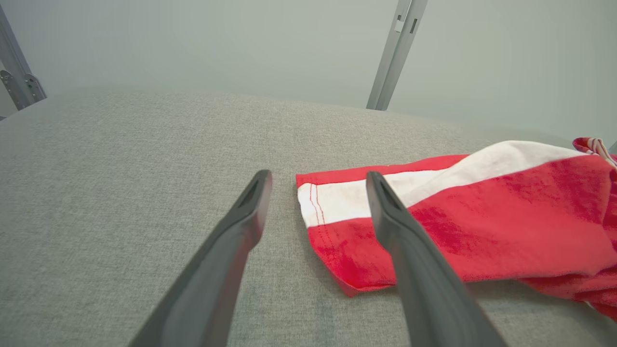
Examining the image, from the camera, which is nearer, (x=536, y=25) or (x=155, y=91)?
(x=155, y=91)

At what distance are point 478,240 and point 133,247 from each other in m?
0.25

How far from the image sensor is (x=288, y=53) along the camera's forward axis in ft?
2.08

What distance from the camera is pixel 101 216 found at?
6.85 inches

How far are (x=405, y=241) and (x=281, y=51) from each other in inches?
25.95

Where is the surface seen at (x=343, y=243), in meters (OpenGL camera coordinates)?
(0.026, -0.058, -0.173)

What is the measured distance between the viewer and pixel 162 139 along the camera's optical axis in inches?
10.10

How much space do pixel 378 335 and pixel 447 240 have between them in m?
0.08

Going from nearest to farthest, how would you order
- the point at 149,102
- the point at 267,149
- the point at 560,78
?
the point at 267,149, the point at 149,102, the point at 560,78

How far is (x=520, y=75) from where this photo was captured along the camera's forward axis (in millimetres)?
693

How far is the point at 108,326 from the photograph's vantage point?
0.13m

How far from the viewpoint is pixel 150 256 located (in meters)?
0.16

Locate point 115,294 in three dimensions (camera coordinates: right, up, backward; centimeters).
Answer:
(-11.9, -8.0, -13.7)

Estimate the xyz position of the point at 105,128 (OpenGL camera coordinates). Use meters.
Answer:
(-0.233, 0.041, -0.260)

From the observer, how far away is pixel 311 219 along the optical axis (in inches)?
7.32

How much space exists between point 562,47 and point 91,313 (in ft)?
3.62

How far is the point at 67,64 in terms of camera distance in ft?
2.04

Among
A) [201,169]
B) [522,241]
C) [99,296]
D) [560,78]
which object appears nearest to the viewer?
[99,296]

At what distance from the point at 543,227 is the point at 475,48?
67.2 cm

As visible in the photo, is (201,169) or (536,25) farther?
(536,25)

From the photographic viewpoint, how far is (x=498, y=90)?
72.3cm

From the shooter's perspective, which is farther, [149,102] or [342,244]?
[149,102]

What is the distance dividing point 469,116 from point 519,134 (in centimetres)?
37.8
